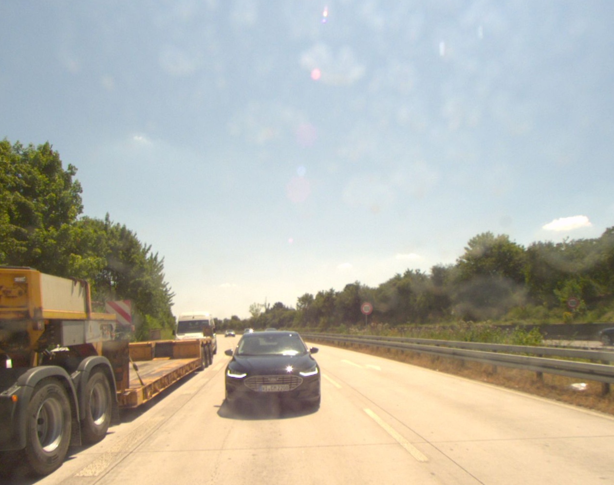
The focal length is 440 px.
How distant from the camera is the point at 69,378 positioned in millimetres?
5320

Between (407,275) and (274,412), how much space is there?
63.1m

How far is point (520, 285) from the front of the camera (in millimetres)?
43645

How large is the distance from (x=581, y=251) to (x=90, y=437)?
39.0 m

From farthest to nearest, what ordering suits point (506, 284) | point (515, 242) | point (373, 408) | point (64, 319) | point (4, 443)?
point (515, 242) > point (506, 284) > point (373, 408) > point (64, 319) > point (4, 443)

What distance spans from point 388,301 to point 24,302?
68156 mm

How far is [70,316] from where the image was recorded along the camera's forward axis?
535 centimetres

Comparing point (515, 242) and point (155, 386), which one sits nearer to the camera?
point (155, 386)

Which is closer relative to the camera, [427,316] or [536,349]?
[536,349]

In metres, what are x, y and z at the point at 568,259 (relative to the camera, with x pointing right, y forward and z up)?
(20.61, 37.12, -1.67)

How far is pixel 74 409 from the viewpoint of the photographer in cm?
503

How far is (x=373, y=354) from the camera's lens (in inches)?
861

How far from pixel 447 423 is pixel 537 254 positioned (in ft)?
121

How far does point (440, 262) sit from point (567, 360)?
4591cm

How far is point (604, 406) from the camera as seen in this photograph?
7.66 m

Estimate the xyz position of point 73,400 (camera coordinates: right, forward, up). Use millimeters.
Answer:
(-2920, 5063, -1945)

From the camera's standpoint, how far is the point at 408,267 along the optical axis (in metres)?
69.8

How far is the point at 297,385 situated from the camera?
7692 millimetres

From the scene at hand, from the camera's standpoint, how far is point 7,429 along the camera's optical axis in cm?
372

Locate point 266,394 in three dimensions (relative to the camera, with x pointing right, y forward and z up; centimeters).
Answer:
(-77, 773, -278)

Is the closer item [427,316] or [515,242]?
[515,242]

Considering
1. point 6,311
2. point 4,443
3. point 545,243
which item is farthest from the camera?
point 545,243

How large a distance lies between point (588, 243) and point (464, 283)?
17.8 m
